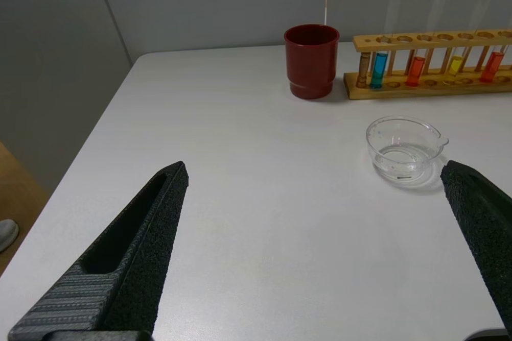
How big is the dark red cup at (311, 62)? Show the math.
Real size ≈ 11.3 cm
Endpoints: (311, 24), (311, 98)
Size in pixels = 98 − 24 = 74 px
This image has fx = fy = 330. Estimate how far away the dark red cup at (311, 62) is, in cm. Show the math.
Depth = focal length × real size / size in pixels = 330 × 11.3 / 74 = 50.4 cm
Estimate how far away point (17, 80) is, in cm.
73.1
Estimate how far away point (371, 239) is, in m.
0.333
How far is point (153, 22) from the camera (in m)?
0.639
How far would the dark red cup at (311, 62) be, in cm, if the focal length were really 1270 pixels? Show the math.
Depth = focal length × real size / size in pixels = 1270 × 11.3 / 74 = 193.9 cm
